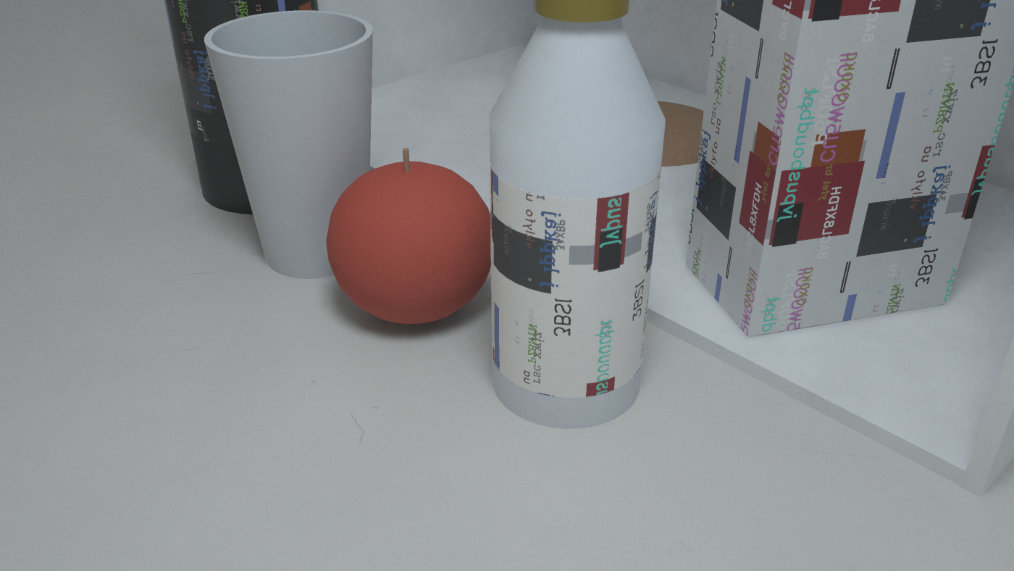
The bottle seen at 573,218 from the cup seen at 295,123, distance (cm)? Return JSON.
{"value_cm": 15.1}

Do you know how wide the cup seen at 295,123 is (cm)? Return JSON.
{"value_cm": 6.0}

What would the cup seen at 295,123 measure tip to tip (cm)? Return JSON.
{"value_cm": 12.5}

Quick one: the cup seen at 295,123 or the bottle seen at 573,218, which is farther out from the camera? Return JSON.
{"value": "cup"}

